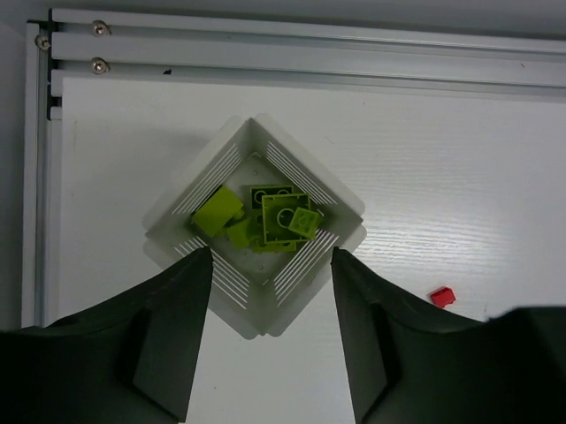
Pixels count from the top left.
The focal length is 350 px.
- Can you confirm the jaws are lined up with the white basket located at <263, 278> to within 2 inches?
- No.
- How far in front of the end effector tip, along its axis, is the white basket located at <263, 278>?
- About 4.8 centimetres.
